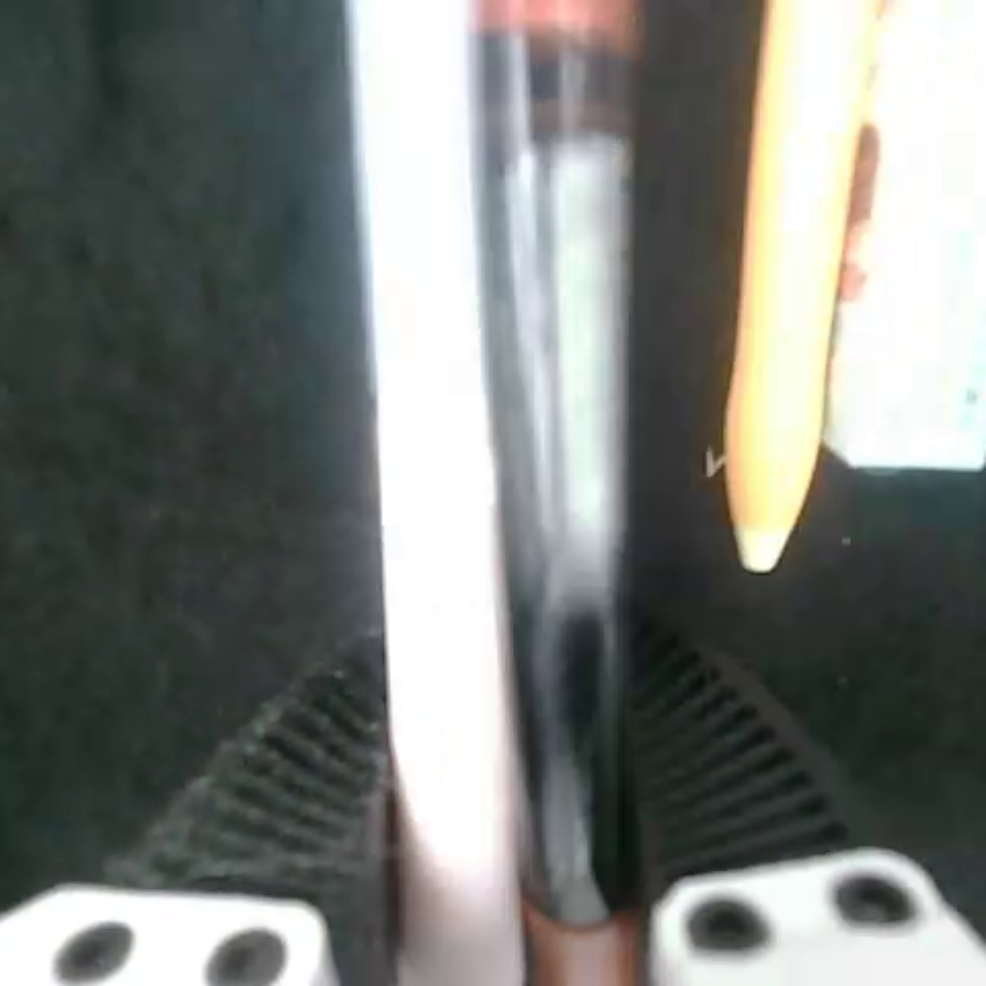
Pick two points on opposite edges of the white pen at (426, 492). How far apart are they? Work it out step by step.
Physical span ≈ 1.2 cm
Opposite edges: (380, 495), (495, 490)
Span in the image = √((495 - 380)² + (495 - 490)²) = 115 px
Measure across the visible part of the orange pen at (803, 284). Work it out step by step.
Physical span ≈ 1.1 cm
Opposite edges: (740, 277), (838, 288)
Span in the image = √((838 - 740)² + (288 - 277)²) = 99 px
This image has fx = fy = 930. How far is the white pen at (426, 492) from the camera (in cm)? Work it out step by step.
Depth = focal length · physical span / span in the image = 930 · 1.2 / 115 = 9.7 cm
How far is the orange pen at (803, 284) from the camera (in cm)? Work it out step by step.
Depth = focal length · physical span / span in the image = 930 · 1.1 / 99 = 10.3 cm
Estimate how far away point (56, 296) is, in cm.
10.9
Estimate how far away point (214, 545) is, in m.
0.118
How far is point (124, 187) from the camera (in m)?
0.106
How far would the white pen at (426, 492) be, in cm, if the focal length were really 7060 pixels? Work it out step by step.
Depth = focal length · physical span / span in the image = 7060 · 1.2 / 115 = 73.7 cm
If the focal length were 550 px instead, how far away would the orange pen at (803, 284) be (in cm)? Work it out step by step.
Depth = focal length · physical span / span in the image = 550 · 1.1 / 99 = 6.1 cm
